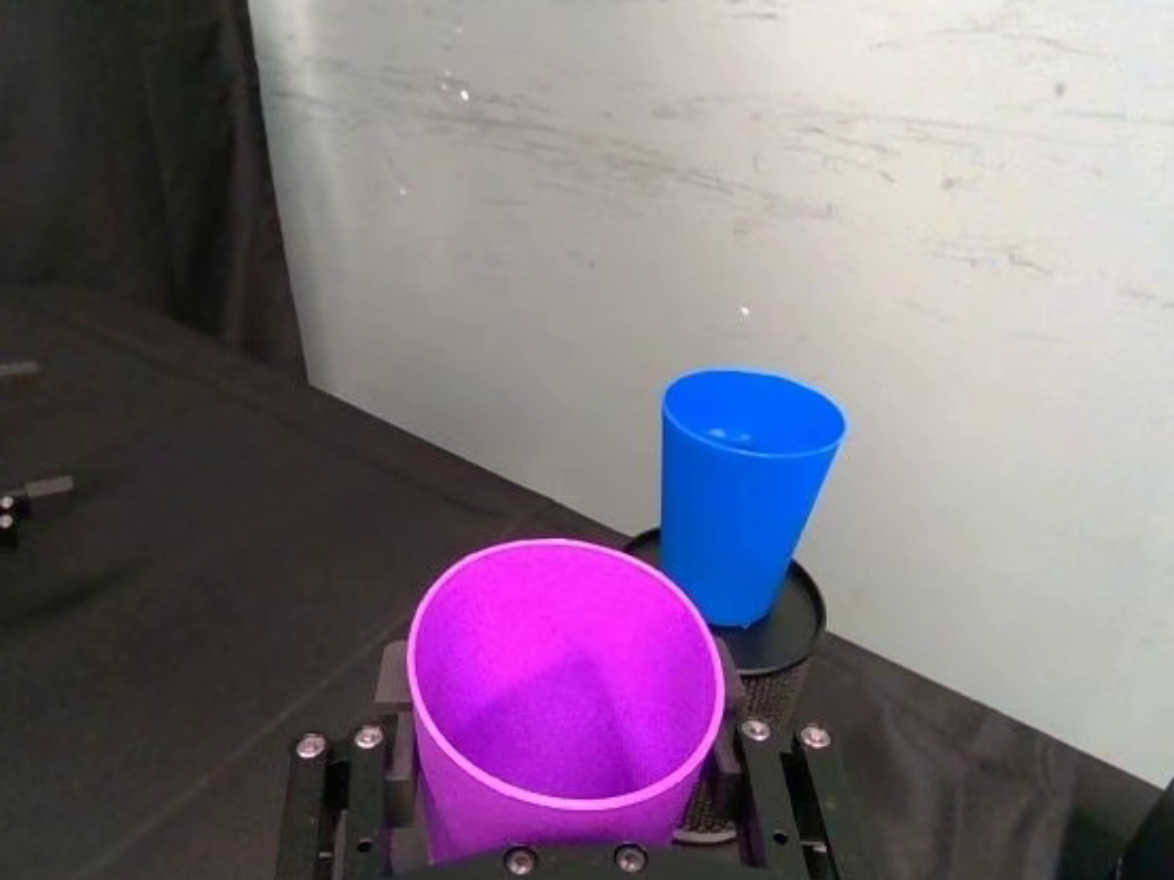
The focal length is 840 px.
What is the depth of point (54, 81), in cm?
75.7
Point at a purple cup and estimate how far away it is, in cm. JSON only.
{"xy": [564, 671], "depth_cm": 16.9}
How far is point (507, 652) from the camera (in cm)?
16.7
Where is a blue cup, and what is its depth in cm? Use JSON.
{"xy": [761, 435], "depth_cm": 32.3}
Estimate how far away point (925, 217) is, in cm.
61.4
